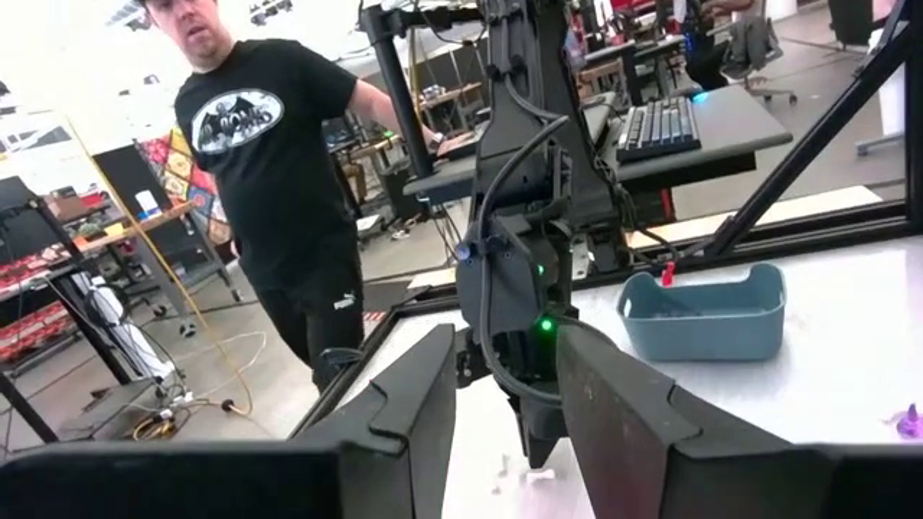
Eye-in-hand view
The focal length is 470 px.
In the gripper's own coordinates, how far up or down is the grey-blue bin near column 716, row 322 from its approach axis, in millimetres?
Shift 143 mm down.
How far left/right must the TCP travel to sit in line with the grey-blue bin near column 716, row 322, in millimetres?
About 221 mm right.
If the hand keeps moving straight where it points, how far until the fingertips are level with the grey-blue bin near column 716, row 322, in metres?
0.292 m more.
